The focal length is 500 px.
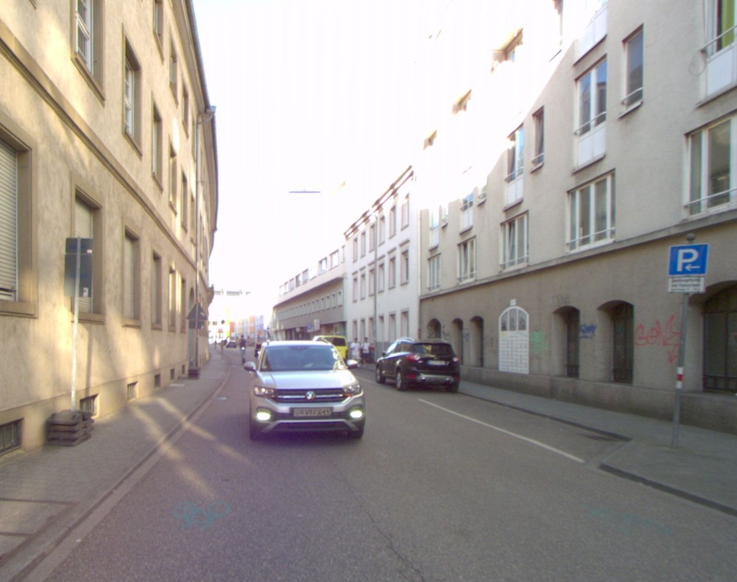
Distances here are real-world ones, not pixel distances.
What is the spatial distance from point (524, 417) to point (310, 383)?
6.68 meters

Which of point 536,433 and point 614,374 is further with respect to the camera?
point 614,374

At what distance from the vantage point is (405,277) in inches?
1083

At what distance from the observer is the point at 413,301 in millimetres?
25722

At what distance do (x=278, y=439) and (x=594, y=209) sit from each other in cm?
960

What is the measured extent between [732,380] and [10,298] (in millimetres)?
12806

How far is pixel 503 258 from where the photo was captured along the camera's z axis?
17278mm

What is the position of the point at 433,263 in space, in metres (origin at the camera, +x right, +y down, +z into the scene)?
(2.53, -1.15, 23.58)

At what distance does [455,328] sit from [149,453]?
15.7 meters

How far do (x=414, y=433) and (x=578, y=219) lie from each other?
736 centimetres

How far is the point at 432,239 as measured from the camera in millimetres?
23784

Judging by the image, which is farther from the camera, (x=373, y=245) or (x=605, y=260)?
(x=373, y=245)

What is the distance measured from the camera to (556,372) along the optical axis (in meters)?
14.2

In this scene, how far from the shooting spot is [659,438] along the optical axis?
979 centimetres

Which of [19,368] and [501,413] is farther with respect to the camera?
[501,413]

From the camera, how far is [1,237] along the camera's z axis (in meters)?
5.45

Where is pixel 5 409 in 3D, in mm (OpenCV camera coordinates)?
(-4305, 1370, 4990)

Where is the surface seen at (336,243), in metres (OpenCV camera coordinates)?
(-3.20, -3.94, 43.38)

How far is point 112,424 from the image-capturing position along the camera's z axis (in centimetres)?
843

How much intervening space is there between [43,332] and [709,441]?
10622 millimetres

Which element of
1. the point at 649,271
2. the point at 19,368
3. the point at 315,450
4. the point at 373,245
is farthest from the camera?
the point at 373,245

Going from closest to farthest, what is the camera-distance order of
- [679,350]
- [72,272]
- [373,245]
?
[72,272] → [679,350] → [373,245]

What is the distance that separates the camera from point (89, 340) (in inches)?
312
